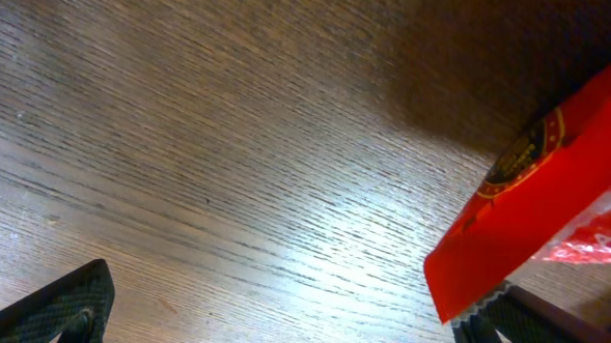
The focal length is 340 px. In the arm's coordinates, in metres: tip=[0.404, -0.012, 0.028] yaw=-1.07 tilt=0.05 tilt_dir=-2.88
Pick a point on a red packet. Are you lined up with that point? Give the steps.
Red packet: at (535, 213)
Going straight down, the gripper lands at: (279, 197)
Offset right in the image ≈ 0.056 m
Offset up in the image ≈ 0.030 m, after correcting for the viewing angle (in raw pixels, the point is below the landing spot)
Image right, in the arm's axes = (cos(yaw), sin(yaw)) = (cos(-1.07), sin(-1.07)) = (0.480, -0.877)
Image up, in the arm's axes = (-sin(yaw), cos(yaw)) = (0.877, 0.480)
Move = offset right · image right + offset up · image up = 0.056 · (0.480, -0.877) + 0.030 · (0.877, 0.480) = (0.053, -0.035) m
Goal = tip + move = (0.404, -0.012) + (0.053, -0.035) = (0.457, -0.047) m
Length of the move = √(0.053² + (-0.035)²) = 0.064 m
Lined up (within 0.02 m)? 0.064 ≥ 0.02, so no
